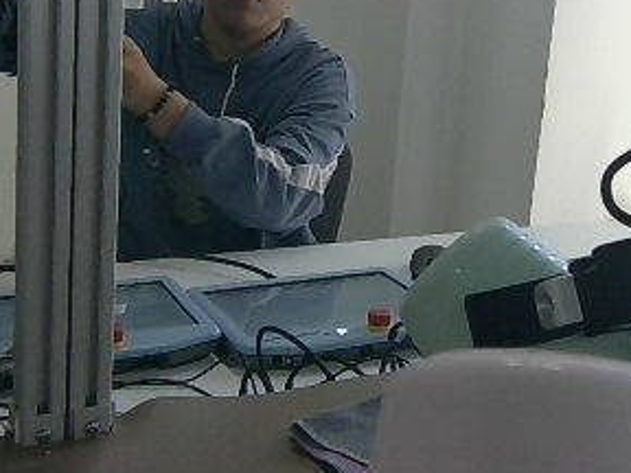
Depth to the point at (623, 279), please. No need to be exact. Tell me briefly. Around 36 cm.
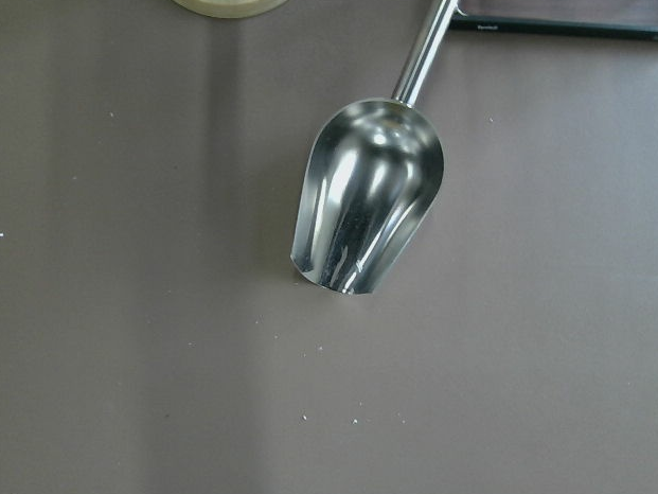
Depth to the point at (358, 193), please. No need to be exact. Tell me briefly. Around 37 cm.
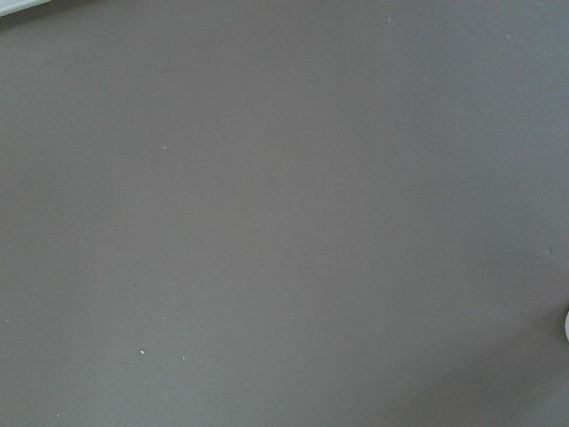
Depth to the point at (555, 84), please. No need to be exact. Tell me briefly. Around 33 cm.
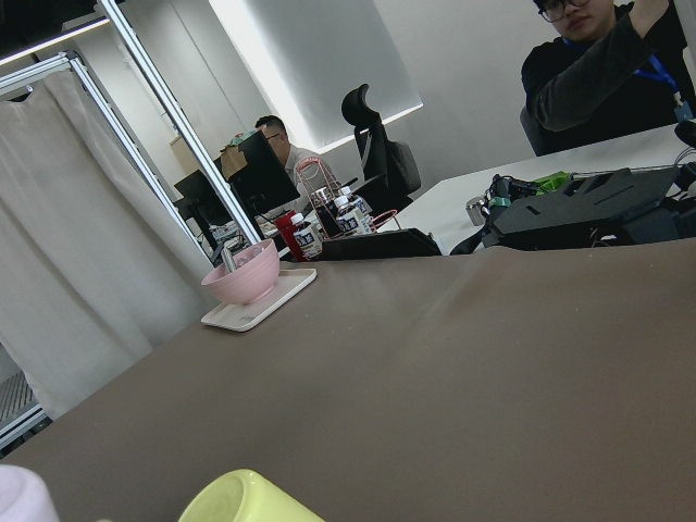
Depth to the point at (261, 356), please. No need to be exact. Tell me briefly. Around 86 cm.
